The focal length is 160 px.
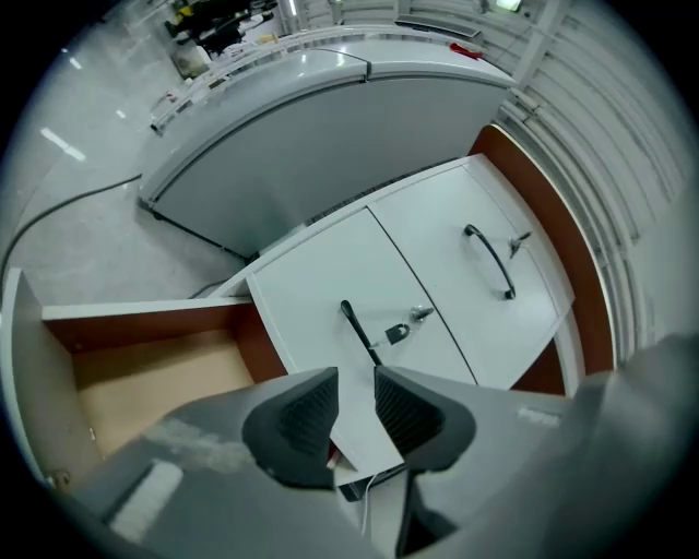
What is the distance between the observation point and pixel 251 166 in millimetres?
351

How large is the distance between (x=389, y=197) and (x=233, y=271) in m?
0.68

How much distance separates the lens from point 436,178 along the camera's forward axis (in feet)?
0.67

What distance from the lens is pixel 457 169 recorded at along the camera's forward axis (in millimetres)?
206

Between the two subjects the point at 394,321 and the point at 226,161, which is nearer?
the point at 394,321

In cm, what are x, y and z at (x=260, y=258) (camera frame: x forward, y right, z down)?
(19.8, -12.4, -3.3)

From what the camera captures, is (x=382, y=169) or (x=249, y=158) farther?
(x=382, y=169)

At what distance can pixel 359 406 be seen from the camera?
160 mm

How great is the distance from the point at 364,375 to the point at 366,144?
665mm

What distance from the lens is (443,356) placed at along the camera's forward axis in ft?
0.54

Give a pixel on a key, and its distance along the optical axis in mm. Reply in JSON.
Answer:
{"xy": [399, 331], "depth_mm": 145}

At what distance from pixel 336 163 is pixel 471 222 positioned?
514 millimetres

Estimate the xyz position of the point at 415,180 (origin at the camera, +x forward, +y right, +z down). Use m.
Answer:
(0.205, 0.086, -0.146)

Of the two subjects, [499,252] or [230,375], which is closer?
[499,252]

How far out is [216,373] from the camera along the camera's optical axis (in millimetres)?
203

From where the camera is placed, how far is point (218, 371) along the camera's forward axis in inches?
8.19

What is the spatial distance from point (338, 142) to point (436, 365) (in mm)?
609

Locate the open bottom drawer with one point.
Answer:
[154, 383]

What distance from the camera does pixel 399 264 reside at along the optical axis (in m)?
0.18
